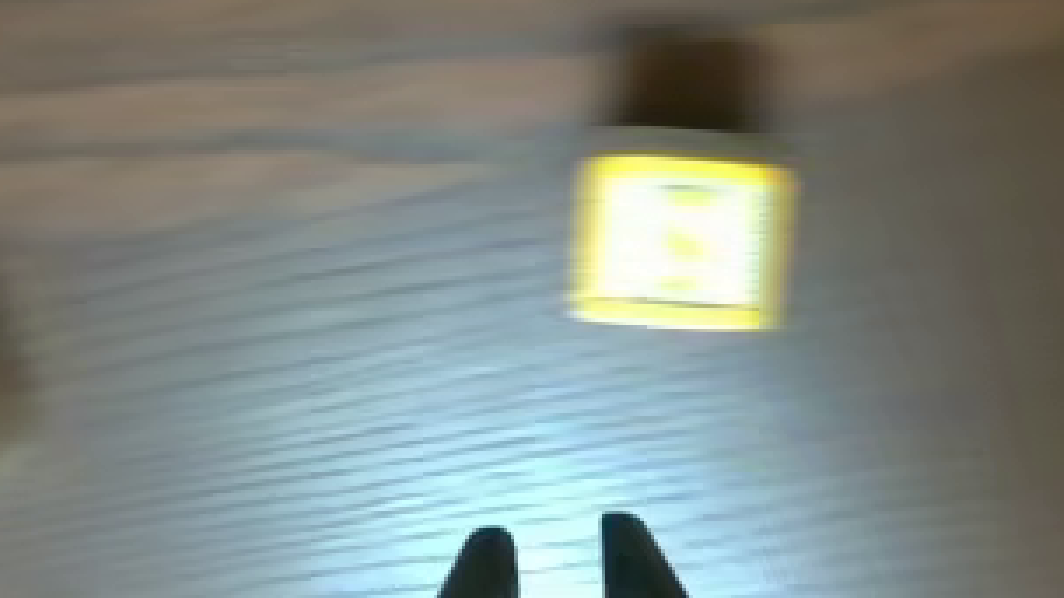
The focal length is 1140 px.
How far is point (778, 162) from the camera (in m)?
0.22
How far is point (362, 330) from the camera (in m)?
0.24
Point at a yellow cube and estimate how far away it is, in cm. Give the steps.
Position in the image: (687, 218)
Endpoints: (675, 325), (688, 158)
Size in pixels = √((688 − 675)² + (325 − 158)²) = 168 px
Physical size ≈ 3.0 cm
Depth = focal length × physical size / size in pixels = 1140 × 3.0 / 168 = 20.4 cm
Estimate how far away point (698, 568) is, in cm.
24.4
